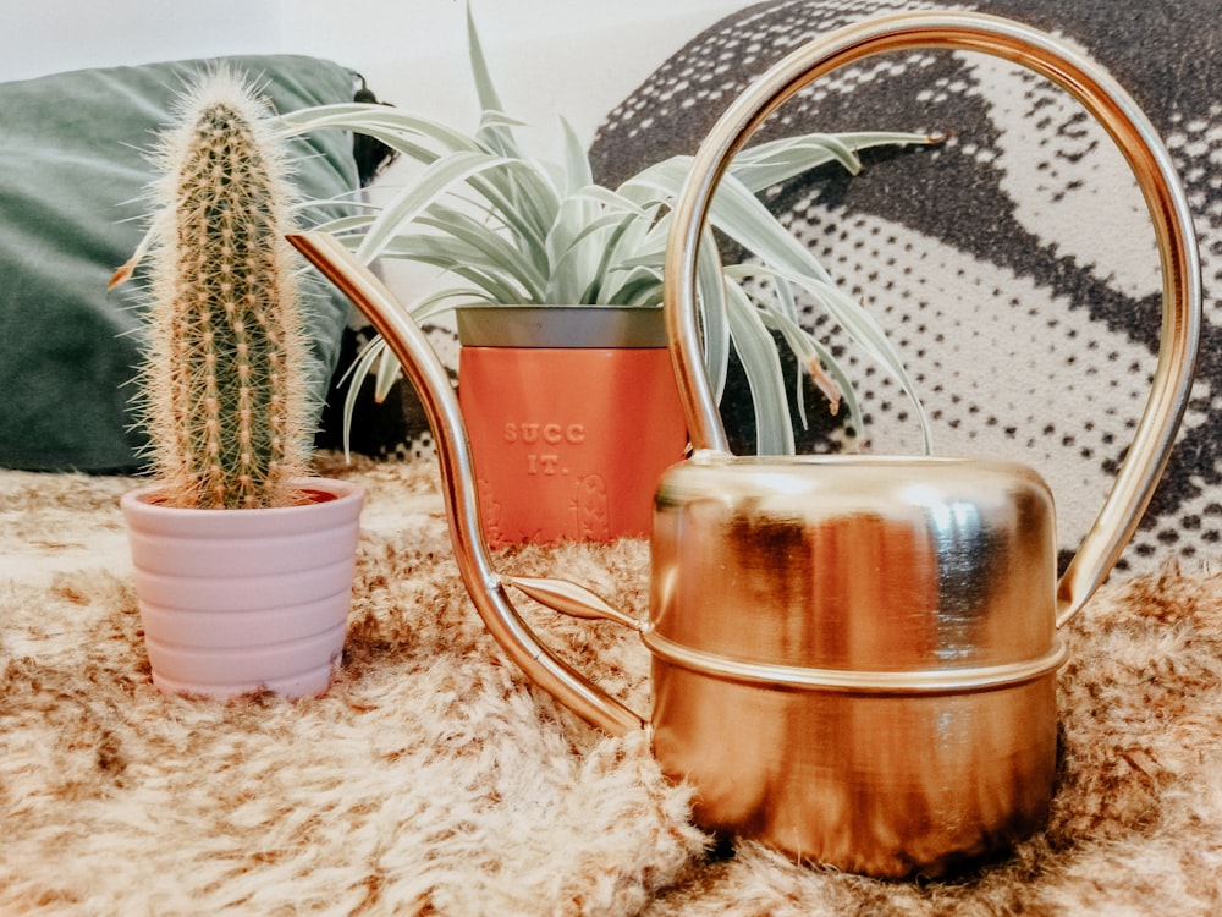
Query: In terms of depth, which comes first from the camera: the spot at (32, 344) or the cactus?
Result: cactus
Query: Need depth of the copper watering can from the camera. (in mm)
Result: 268
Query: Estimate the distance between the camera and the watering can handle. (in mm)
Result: 312
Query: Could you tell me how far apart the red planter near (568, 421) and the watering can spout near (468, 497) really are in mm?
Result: 162
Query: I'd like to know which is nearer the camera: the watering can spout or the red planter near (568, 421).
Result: watering can spout
